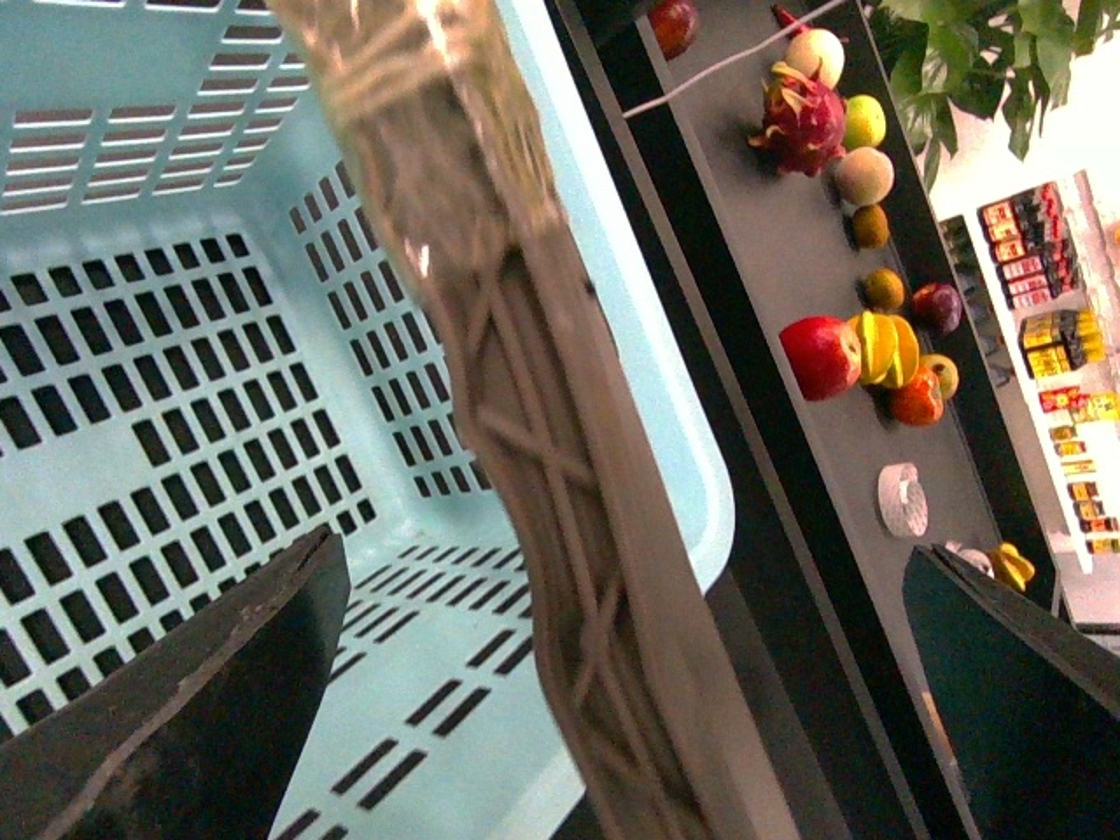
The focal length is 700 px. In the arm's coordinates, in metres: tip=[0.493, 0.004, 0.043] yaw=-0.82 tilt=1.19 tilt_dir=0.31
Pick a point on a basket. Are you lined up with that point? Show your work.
Basket: pixel (223, 375)
Going straight down, the gripper lands at: (43, 692)
Error right in the picture ≈ 0.026 m
Error up in the picture ≈ 0.149 m
Picture right, in the arm's axes = (cos(yaw), sin(yaw)) = (cos(-0.82), sin(-0.82)) = (0.682, -0.731)
Picture up, in the arm's axes = (-sin(yaw), cos(yaw)) = (0.731, 0.682)
Move = error right × picture right + error up × picture up = 0.026 × (0.682, -0.731) + 0.149 × (0.731, 0.682) = (0.127, 0.083) m
Goal = tip + move = (0.493, 0.004) + (0.127, 0.083) = (0.620, 0.087) m
Distance to move = √(0.127² + 0.083²) = 0.152 m
Lined up (within 0.02 m)? 0.152 ≥ 0.02, so no
